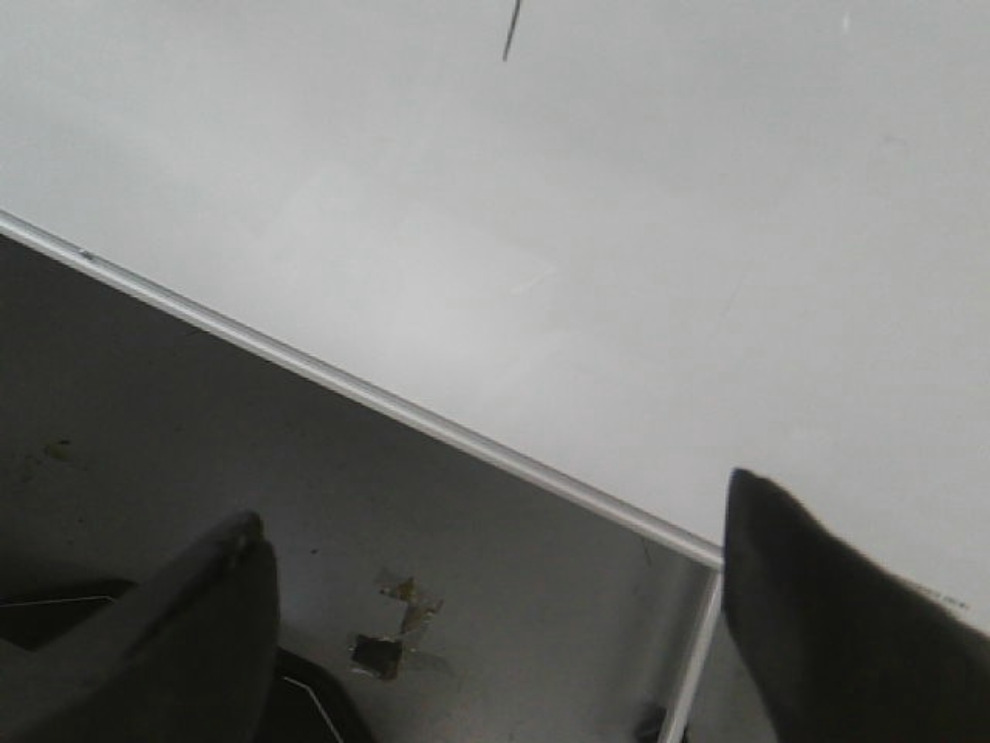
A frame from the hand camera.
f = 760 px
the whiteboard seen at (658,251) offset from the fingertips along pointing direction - 0.252 m
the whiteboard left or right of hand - Right
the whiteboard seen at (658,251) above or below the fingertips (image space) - Above
